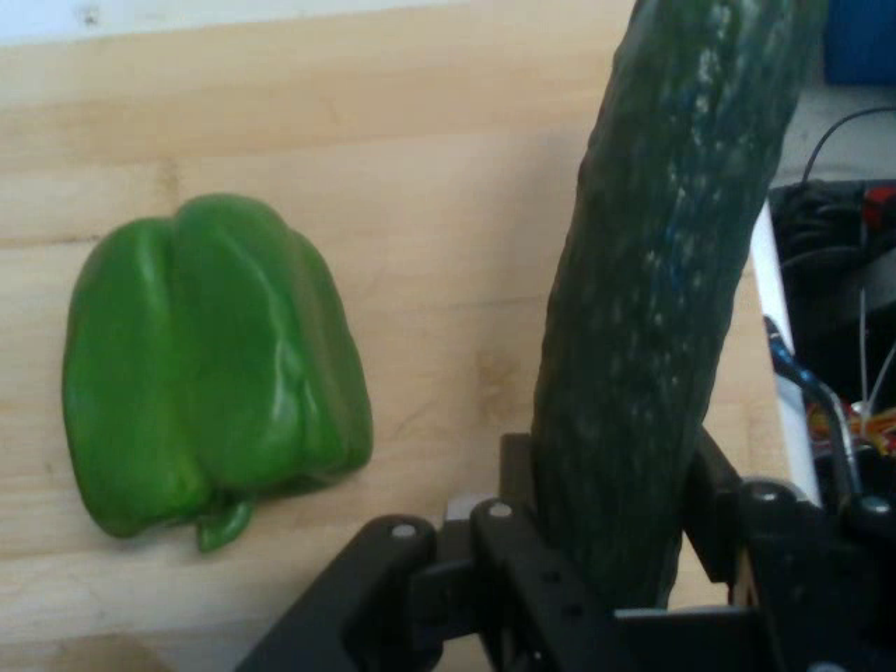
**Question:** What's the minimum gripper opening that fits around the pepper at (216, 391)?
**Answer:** Approximately 7.8cm.

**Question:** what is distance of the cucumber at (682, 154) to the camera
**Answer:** Approximately 14.2cm.

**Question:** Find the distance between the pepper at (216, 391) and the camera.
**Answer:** Approximately 20.0cm.

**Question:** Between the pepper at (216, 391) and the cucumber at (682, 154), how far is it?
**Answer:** Approximately 11.9cm.

